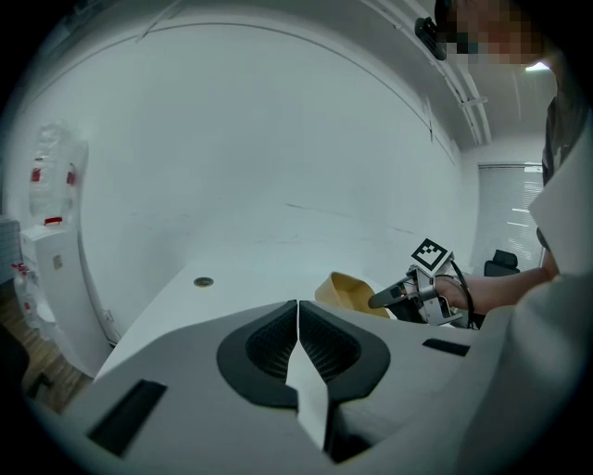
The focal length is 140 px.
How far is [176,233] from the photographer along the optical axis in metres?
0.457

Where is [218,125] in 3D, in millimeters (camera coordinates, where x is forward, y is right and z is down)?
(443, -330, -460)

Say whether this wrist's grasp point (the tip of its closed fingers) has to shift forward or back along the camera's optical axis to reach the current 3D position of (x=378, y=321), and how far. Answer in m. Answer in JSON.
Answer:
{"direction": "back", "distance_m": 0.038}

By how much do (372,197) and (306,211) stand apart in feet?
1.461

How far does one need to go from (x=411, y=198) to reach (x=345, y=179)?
27.89 inches

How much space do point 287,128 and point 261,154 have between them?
0.589 ft

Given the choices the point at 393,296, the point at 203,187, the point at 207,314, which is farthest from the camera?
the point at 203,187

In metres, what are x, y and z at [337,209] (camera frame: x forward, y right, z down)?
(0.684, 0.201, -0.138)

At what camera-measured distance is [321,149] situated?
1.993 ft

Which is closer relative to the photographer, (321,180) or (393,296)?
(393,296)

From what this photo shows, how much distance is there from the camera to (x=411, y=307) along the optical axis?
0.711ft

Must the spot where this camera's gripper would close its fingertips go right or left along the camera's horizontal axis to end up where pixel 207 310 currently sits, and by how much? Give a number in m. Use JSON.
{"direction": "left", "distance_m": 0.251}

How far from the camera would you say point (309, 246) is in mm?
659

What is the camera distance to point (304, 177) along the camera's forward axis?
60.2cm

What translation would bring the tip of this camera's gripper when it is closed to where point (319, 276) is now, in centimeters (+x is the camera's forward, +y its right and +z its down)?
(56.8, 9.8, 14.8)

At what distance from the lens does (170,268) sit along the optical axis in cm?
45.9

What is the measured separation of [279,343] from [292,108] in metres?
0.816

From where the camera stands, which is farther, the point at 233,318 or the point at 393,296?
the point at 393,296

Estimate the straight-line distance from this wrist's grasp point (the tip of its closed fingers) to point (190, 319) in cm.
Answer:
34.1

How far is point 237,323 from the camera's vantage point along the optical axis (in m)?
0.072

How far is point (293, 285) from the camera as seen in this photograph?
0.552m

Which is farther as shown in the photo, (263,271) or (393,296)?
(263,271)

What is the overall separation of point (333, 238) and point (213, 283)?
0.566 meters

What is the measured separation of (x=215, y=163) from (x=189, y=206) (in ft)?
0.646

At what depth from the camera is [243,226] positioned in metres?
0.547

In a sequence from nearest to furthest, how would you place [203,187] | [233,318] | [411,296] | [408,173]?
1. [233,318]
2. [411,296]
3. [203,187]
4. [408,173]

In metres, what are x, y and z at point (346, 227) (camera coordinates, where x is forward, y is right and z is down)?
(0.721, 0.261, -0.047)
